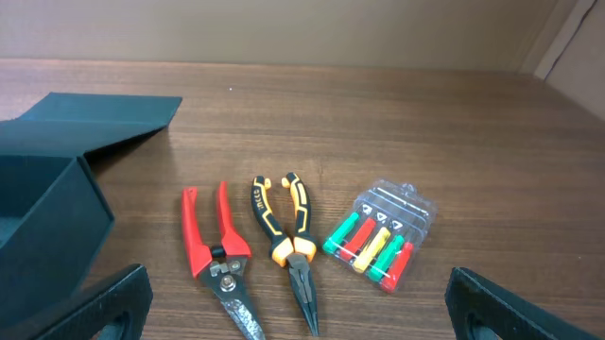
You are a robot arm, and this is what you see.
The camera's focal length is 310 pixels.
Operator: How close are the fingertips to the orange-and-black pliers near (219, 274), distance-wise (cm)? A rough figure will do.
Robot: ~17 centimeters
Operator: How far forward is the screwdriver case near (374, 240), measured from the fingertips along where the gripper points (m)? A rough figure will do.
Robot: ~0.15 meters
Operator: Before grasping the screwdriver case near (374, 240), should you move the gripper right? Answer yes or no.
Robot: Yes
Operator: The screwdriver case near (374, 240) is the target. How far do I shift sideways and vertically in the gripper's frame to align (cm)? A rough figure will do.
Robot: Right 7 centimeters, down 10 centimeters
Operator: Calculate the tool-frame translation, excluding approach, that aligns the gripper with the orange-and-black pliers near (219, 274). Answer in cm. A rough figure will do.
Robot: Left 6 centimeters, down 11 centimeters
